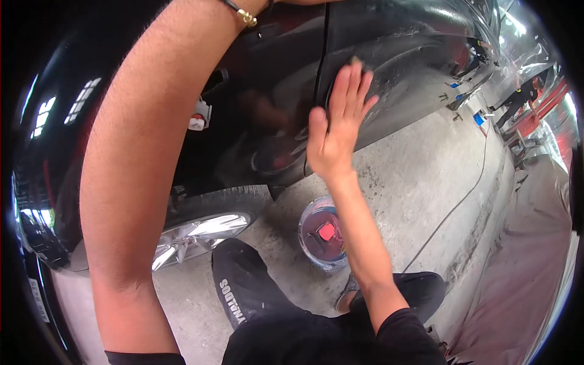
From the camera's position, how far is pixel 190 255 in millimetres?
640

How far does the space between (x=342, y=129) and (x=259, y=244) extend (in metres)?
0.690

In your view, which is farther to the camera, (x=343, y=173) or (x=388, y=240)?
(x=388, y=240)

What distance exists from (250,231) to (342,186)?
0.623 m

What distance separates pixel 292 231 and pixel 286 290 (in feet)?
0.917

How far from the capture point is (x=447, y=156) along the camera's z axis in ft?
4.020

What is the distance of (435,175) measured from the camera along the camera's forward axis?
1.135 metres

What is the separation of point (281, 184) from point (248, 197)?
14.0 cm

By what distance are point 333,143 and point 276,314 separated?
17.94 inches

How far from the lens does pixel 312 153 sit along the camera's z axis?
0.277 metres

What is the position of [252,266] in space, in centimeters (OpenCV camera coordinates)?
(-15.6, 23.9, 53.6)

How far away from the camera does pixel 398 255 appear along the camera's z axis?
0.896 metres

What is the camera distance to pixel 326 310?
72.6 centimetres

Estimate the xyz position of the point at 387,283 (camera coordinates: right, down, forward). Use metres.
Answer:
(0.157, 0.172, 0.287)

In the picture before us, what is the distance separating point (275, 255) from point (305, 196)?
318mm

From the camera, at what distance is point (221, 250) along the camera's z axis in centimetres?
53.9

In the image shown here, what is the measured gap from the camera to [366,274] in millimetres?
308

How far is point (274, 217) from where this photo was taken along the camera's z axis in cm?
86.6

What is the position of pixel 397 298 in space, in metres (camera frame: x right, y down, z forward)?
(0.174, 0.198, 0.267)
